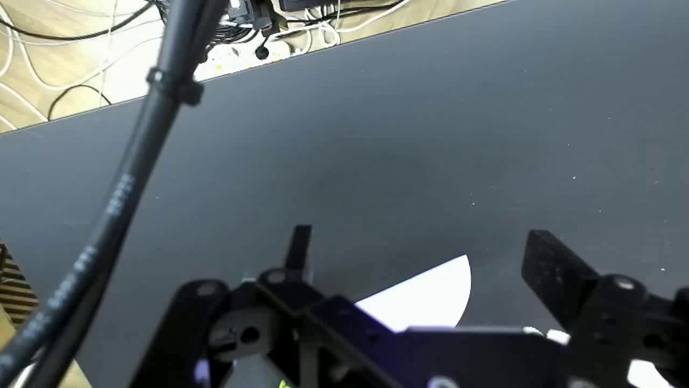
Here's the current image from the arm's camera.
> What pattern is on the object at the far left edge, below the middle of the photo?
Stripes
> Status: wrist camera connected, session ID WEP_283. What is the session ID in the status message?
The session ID is WEP_283.
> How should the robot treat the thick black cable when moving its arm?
Avoid snagging or pulling it.
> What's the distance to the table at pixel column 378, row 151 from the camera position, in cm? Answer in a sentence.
The table at pixel column 378, row 151 sits 46.3 centimetres from the camera.
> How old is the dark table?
Can't tell from the photo.
